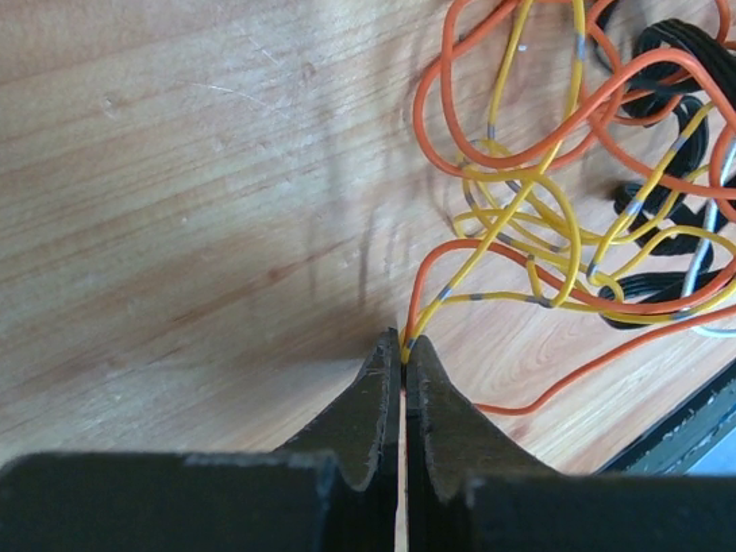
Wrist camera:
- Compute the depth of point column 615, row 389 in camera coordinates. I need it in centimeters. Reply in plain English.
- The depth of point column 615, row 389 is 28.2 cm.
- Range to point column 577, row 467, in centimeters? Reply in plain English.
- Point column 577, row 467 sits 31.8 cm from the camera.
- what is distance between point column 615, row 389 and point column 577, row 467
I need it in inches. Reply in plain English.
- distance from point column 615, row 389 to point column 577, row 467 is roughly 2.5 in
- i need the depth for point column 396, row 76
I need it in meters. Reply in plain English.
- Along the camera's viewing axis, point column 396, row 76 is 0.108 m out.
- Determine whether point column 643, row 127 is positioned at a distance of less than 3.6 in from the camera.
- no
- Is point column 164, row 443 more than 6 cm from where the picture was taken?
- yes
